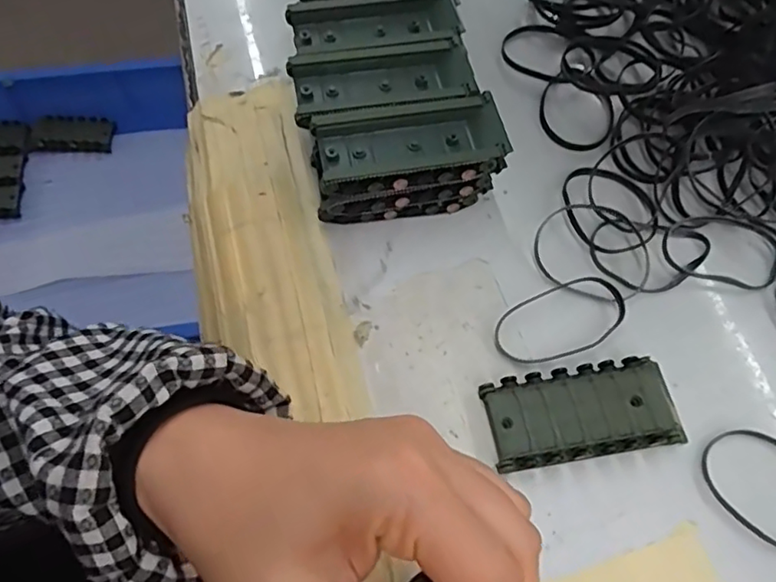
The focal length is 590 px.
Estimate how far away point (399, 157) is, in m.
0.308
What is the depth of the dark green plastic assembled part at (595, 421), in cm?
29.0
